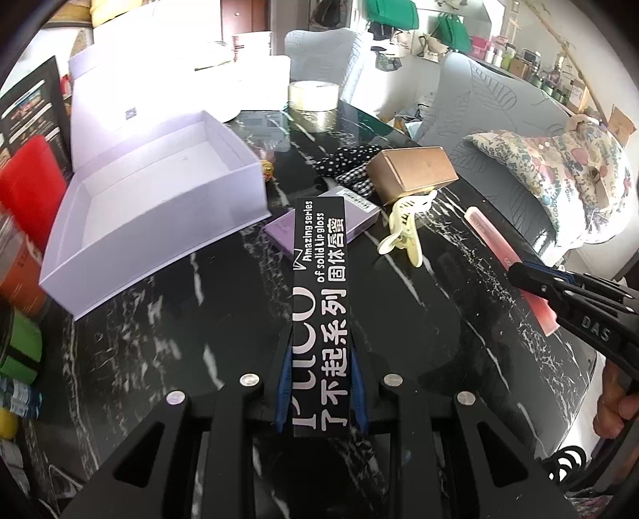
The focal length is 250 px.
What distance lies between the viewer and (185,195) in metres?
0.153

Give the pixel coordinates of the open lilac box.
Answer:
(159, 199)

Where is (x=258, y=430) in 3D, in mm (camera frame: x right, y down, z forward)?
(-20, 53, 66)

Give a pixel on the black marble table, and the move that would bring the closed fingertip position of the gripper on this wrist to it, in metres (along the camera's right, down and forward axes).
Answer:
[167, 327], offset (-0.110, 0.007, 0.021)

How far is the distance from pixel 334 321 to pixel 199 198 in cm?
13.5

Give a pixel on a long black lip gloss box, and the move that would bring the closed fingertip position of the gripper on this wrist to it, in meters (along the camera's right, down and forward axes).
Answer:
[319, 280], offset (0.001, -0.030, -0.021)

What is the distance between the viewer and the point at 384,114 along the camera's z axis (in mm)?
1897

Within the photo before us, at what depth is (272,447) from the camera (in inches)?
4.46

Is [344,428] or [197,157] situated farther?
[197,157]

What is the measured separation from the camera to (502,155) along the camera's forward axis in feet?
0.948

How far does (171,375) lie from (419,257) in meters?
0.202

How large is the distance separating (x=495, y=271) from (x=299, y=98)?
441mm

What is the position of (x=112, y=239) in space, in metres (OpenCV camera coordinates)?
(-0.151, -0.023, 0.131)

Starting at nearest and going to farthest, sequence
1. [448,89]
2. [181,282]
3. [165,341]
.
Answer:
[165,341] < [181,282] < [448,89]

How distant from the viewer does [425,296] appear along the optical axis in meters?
0.178

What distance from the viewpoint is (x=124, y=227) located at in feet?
0.439

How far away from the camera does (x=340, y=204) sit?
12.1 cm

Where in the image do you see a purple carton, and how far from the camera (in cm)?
(359, 219), 20.0 cm

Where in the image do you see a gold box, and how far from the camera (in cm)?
(415, 172), 20.5 cm

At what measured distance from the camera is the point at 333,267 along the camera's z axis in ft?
0.365

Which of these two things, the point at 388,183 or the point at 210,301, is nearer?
the point at 210,301

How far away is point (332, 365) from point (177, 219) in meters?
0.152
